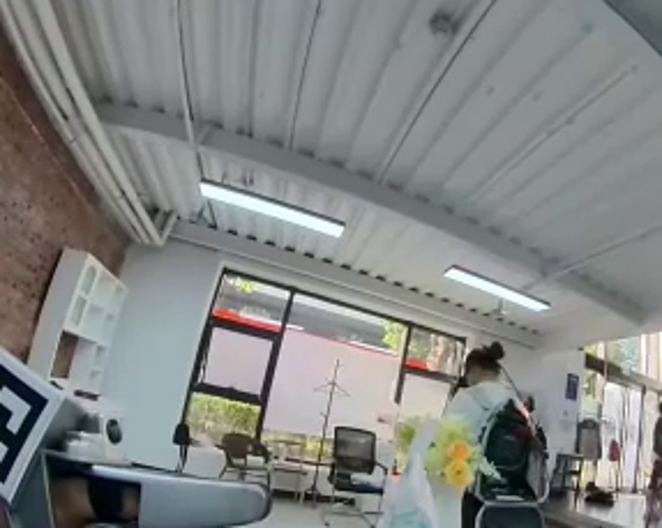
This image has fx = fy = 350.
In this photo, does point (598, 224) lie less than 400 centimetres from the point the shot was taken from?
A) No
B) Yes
B
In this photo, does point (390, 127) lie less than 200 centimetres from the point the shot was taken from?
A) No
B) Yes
A
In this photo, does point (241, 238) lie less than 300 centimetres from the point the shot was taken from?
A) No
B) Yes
A
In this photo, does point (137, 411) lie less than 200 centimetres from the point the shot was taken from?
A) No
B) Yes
A
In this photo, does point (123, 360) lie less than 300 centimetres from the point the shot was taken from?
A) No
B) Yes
A
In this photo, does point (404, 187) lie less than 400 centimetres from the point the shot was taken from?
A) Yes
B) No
A
